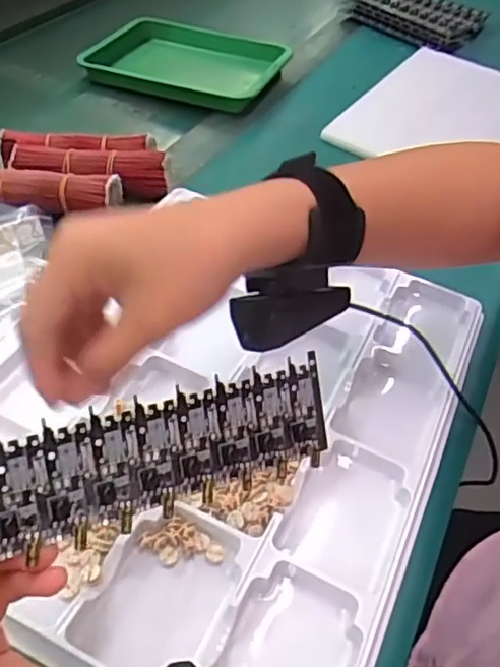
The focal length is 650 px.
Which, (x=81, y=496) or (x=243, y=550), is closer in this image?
(x=81, y=496)

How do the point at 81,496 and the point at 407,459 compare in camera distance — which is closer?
the point at 81,496

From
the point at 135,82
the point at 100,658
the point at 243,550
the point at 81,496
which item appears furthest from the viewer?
the point at 135,82

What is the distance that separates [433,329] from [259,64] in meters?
0.46

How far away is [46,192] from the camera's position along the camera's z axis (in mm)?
541

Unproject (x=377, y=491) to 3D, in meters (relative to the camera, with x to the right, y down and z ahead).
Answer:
(0.078, 0.096, 0.397)

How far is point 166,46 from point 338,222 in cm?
63.5

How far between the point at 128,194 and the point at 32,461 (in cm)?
39.6

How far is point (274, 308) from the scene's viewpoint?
32.9 centimetres

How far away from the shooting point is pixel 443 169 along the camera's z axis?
354mm

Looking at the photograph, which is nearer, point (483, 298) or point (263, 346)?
point (263, 346)

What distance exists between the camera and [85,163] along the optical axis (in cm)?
56.2

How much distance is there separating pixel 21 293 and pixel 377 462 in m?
0.27

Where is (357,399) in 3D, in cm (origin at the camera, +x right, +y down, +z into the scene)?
(7.3, 4.4, 44.4)

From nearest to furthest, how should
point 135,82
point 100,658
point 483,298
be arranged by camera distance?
point 100,658, point 483,298, point 135,82

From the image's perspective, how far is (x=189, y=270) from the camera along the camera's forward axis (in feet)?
0.91

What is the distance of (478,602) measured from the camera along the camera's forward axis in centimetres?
49.0

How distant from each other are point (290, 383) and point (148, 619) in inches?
6.10

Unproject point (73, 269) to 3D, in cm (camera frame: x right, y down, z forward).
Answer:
(-7.2, -2.6, 26.7)

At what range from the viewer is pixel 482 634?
46.7 cm

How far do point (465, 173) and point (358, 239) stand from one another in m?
0.09

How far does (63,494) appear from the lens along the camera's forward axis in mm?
219

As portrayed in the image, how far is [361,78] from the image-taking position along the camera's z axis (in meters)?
0.78
